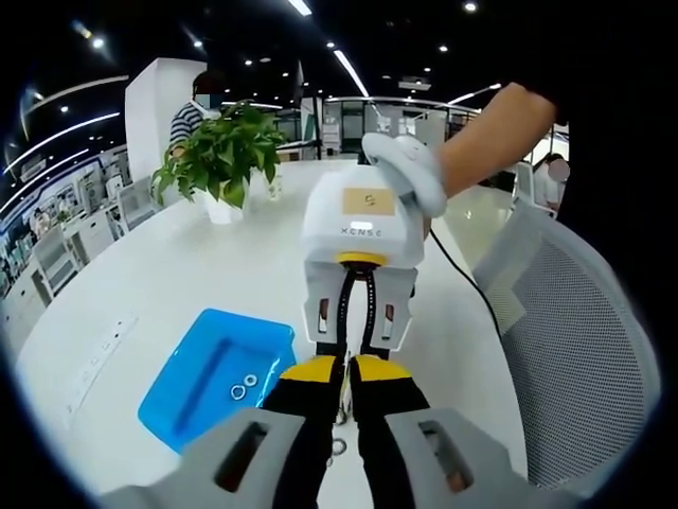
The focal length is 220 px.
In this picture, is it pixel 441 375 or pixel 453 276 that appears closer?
pixel 441 375

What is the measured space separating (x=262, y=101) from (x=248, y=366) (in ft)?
19.426

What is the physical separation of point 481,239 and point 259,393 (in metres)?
2.721

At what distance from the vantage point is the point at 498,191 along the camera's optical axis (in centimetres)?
424.3

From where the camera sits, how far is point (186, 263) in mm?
413

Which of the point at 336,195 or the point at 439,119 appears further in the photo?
the point at 439,119

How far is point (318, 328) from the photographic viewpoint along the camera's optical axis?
16.4 centimetres

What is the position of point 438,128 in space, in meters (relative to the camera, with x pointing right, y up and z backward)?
(2.469, 3.312, -4.818)

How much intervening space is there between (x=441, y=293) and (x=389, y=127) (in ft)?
20.044

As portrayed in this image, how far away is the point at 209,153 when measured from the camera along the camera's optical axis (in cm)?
41.0

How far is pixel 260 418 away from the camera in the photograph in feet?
0.166

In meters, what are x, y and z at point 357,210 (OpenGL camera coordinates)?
(0.006, 0.021, -0.104)

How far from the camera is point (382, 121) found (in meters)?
5.192

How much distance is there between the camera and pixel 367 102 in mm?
4988

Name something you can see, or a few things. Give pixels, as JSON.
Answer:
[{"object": "grey mesh chair", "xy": [593, 351]}]

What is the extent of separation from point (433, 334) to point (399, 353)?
5.6 centimetres

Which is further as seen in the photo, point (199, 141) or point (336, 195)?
point (199, 141)

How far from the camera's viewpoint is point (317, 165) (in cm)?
139.9
